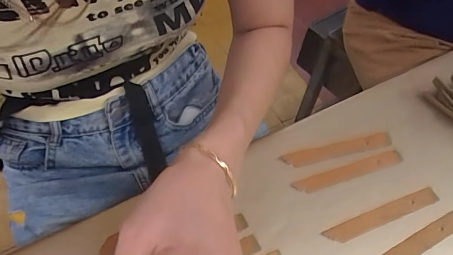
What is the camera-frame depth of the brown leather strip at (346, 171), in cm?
38.0
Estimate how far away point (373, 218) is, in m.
0.351
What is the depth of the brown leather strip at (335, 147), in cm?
39.7
